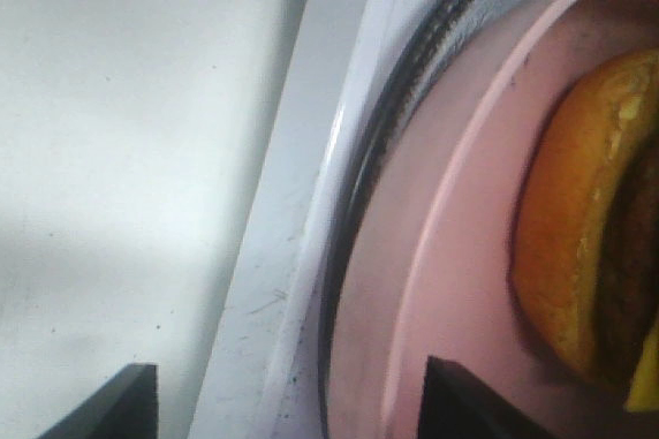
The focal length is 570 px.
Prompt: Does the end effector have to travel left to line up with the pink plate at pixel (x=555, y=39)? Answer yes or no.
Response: No

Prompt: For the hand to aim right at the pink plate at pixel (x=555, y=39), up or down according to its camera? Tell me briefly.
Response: Move the hand up.

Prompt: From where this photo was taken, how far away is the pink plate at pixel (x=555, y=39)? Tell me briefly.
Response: 0.170 metres or so.

